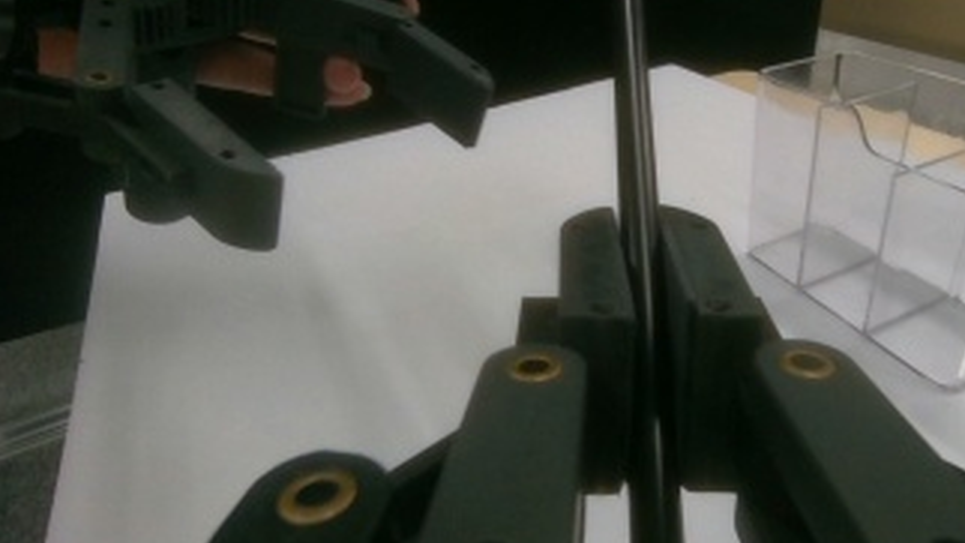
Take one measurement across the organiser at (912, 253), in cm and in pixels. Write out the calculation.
Actual size ≈ 12.1 cm
Opposite edges: (873, 341), (946, 75)
Apparent size = √((946 - 873)² + (341 - 75)²) = 276 px
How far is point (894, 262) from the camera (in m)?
0.263
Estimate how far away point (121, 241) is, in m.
0.398
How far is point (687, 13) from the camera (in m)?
1.135
